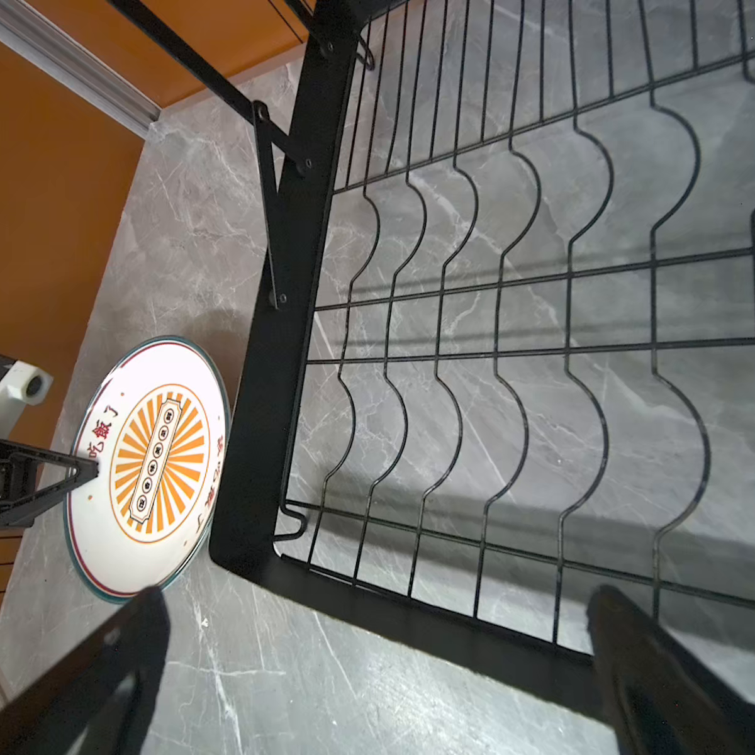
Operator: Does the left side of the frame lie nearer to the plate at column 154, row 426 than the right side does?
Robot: yes
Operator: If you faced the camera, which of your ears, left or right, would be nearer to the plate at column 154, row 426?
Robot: right
